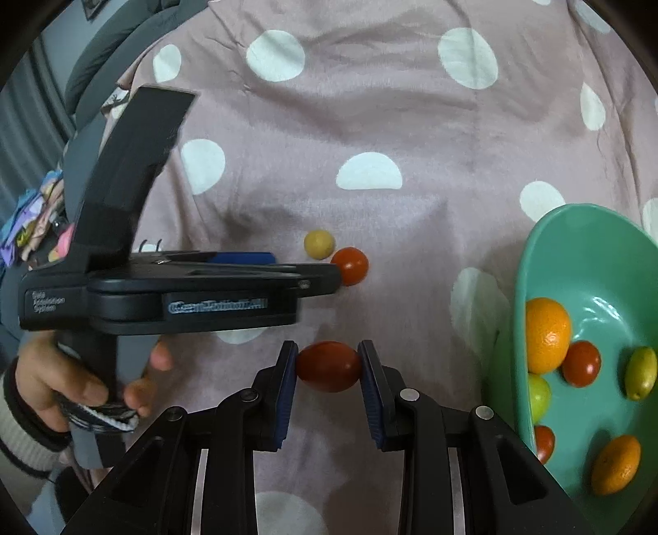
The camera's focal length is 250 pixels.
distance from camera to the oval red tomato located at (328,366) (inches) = 4
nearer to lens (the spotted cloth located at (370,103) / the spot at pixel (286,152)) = spotted cloth located at (370,103)
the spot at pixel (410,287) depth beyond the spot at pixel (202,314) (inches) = 3
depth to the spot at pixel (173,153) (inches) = 10
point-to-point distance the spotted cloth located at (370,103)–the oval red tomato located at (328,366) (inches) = 10
